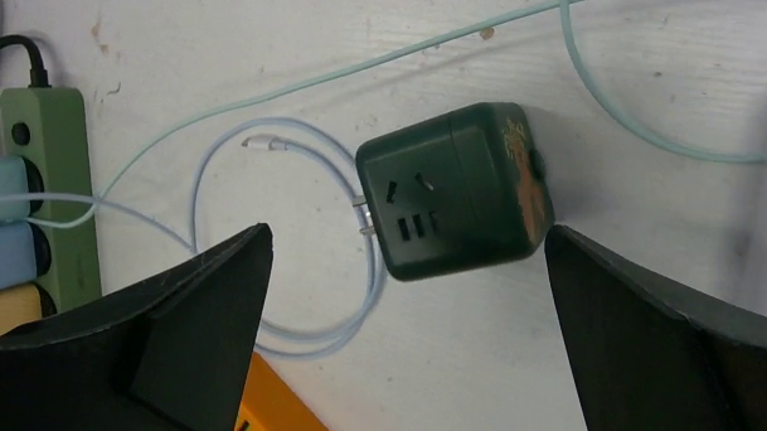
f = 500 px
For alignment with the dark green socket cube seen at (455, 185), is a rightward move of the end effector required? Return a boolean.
true
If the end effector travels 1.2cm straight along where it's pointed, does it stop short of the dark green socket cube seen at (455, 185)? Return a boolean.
true
